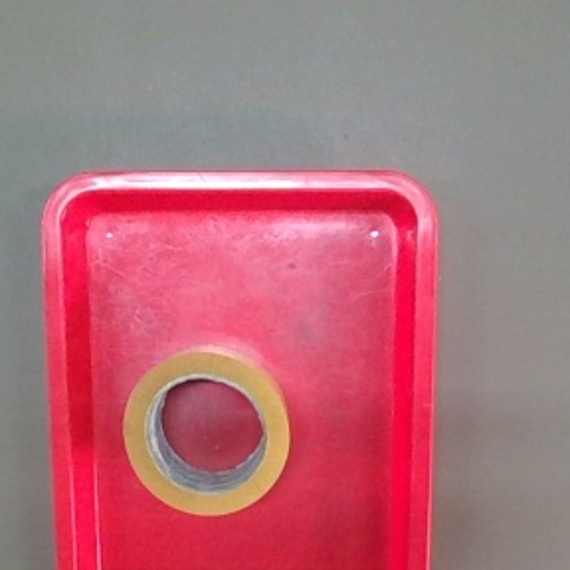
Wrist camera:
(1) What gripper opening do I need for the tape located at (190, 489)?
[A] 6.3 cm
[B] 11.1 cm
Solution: [B] 11.1 cm
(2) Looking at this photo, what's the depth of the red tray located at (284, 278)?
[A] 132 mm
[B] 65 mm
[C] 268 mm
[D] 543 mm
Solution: [D] 543 mm
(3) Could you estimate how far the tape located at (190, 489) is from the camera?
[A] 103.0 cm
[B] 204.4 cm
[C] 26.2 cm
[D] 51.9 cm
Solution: [D] 51.9 cm
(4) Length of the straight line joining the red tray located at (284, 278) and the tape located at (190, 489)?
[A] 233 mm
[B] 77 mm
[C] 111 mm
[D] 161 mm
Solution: [D] 161 mm
